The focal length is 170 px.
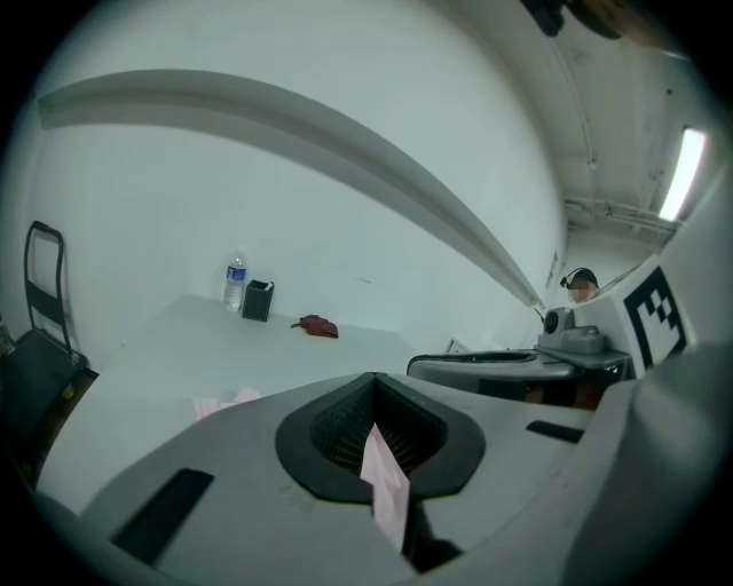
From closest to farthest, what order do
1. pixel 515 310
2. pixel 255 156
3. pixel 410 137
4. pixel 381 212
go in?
pixel 255 156, pixel 410 137, pixel 381 212, pixel 515 310

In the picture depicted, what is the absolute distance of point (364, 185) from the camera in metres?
0.65

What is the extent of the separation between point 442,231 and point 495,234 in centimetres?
34.3

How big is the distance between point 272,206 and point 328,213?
0.21 metres

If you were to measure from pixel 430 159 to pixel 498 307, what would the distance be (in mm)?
1558

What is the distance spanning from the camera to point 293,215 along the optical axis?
1.877 feet

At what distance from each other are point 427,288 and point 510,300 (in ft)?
4.49

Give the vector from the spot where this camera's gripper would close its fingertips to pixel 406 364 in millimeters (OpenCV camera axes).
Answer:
(129, 239, 536)

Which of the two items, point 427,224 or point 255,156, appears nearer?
point 255,156

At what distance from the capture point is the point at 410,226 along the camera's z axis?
0.79 m

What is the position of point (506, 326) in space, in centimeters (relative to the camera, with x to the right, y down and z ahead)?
(165.5, 44.3, 178.1)

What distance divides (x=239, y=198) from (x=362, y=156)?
1.620 feet

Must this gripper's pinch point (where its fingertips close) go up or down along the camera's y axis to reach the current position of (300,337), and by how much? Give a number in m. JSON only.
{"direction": "down", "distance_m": 0.109}

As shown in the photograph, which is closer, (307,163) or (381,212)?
(307,163)

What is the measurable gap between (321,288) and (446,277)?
73.5cm

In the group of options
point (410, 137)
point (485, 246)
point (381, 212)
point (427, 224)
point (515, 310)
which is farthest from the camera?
point (515, 310)

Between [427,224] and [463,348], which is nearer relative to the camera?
[427,224]

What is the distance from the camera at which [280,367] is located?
395 mm

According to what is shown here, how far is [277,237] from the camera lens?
0.57 metres

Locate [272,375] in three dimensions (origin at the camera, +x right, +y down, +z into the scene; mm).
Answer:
(-240, 207, 360)

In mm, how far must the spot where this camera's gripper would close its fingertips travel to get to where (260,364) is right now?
415

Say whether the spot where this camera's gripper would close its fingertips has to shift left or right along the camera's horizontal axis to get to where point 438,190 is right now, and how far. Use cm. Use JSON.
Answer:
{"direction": "right", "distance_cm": 29.2}

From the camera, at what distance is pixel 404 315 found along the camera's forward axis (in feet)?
3.11

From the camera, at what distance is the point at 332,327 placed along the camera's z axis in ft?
2.29

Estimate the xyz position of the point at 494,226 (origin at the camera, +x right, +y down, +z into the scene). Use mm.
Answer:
(715, -378, 851)

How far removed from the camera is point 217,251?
48.4cm

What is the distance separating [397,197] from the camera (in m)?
0.72
